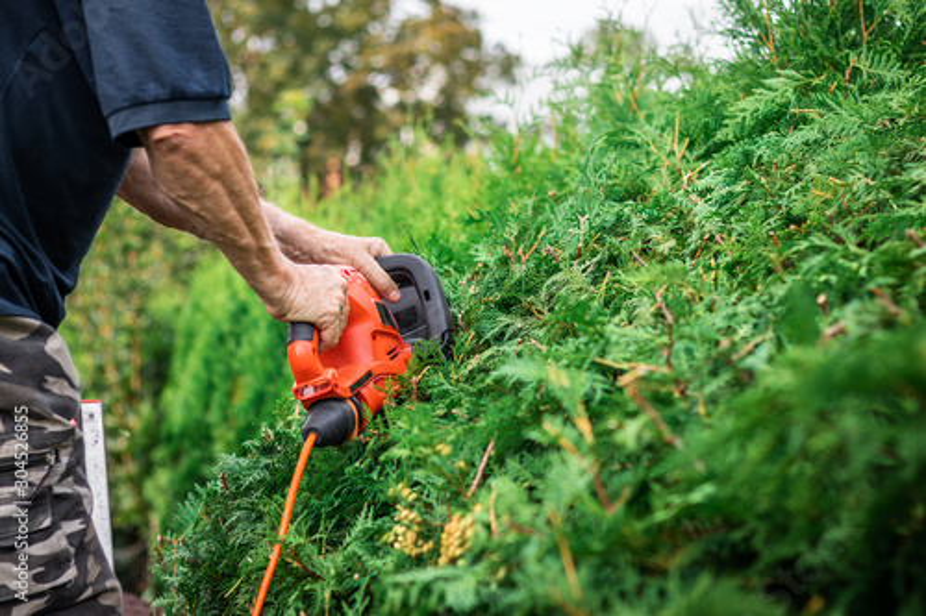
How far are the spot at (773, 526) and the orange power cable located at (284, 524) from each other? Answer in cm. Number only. 47.3
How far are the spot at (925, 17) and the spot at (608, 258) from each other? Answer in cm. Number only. 45.1
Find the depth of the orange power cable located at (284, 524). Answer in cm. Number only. 88.0
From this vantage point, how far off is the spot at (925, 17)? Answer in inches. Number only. 40.0
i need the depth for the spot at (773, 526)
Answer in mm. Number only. 624
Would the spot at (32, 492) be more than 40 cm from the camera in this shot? Yes.
